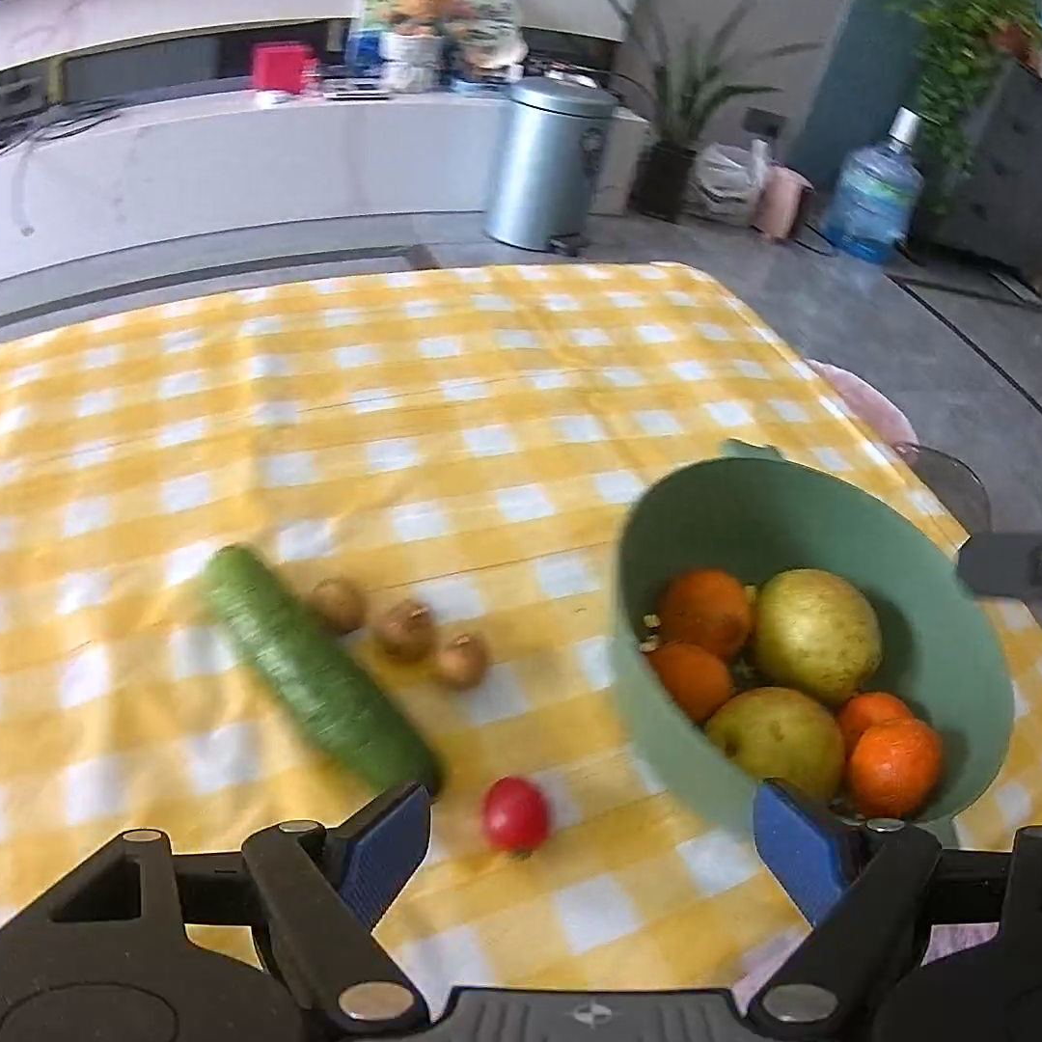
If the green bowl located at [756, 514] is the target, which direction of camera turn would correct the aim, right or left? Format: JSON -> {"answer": "right"}
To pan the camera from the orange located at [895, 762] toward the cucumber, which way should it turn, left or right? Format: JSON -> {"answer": "left"}
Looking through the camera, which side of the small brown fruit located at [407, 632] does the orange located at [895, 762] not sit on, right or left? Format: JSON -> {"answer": "left"}
